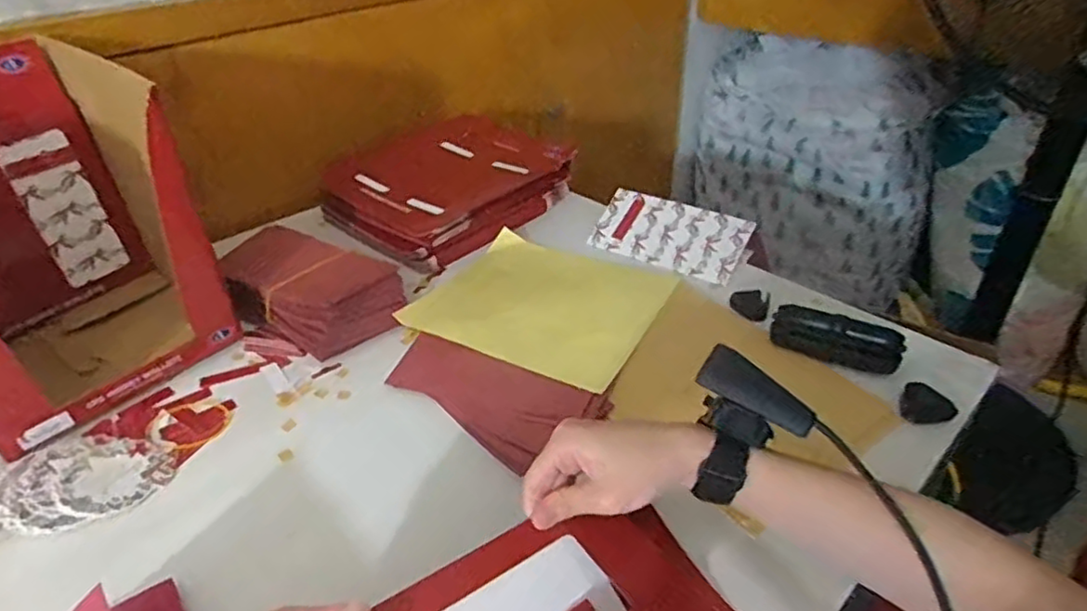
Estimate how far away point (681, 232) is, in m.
0.759
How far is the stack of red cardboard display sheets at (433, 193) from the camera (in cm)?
83.4
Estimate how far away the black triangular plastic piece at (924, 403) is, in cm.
55.5
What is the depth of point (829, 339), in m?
0.608
